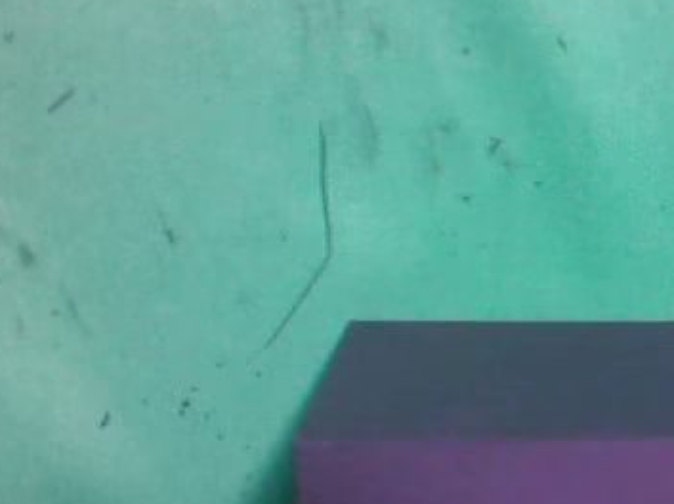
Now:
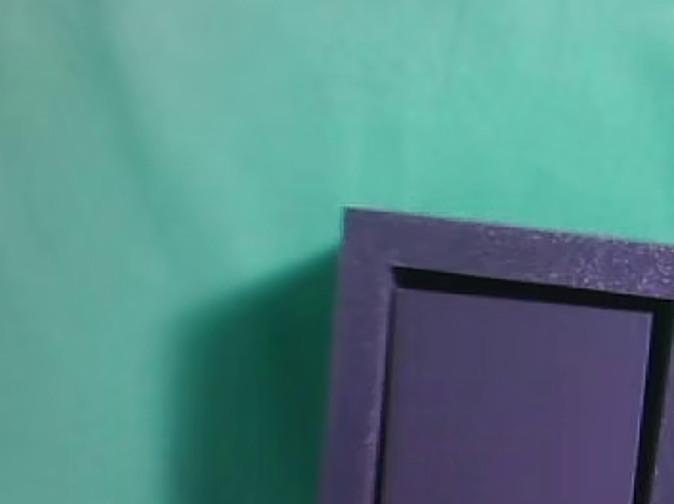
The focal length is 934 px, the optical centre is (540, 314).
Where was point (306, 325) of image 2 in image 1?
out of view
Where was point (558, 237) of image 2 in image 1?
out of view
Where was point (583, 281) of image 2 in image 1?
out of view
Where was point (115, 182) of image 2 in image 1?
out of view
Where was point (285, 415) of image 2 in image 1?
out of view
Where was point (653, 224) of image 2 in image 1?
out of view
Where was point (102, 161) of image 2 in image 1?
out of view
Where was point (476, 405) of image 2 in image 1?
out of view
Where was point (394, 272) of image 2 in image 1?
out of view
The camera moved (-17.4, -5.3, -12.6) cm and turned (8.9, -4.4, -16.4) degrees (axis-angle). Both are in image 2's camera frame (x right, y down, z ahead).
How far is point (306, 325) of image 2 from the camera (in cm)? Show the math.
In image 1: out of view, so can't triangulate
Depth: about 27.8 cm
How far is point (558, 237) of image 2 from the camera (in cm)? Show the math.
In image 1: out of view, so can't triangulate
Depth: about 19.3 cm
